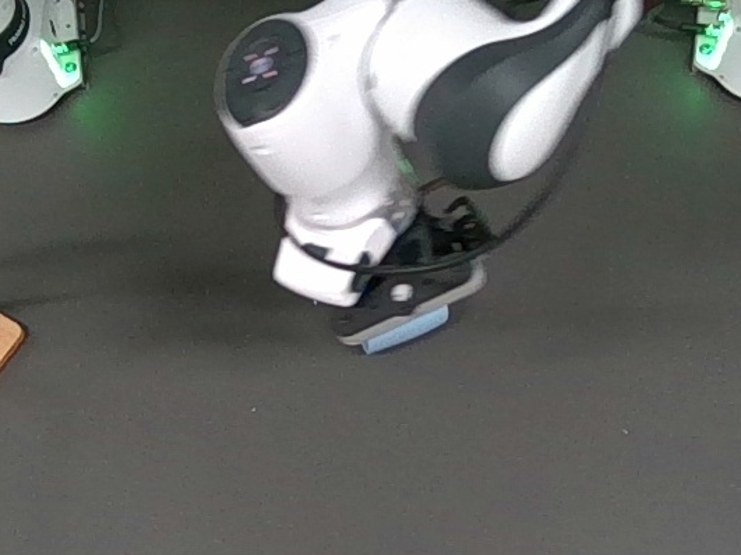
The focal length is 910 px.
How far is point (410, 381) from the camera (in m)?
1.11
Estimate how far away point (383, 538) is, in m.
1.05
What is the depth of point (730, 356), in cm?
110.2
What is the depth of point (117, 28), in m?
1.32
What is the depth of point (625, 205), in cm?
118.3
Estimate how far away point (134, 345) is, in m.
1.14
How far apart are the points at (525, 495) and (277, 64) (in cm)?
65.4
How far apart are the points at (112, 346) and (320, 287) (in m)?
0.56
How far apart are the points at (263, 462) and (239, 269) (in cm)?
25.9
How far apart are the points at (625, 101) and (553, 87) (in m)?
0.77
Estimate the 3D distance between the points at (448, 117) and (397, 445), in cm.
60.2
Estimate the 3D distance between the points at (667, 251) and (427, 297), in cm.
58.9
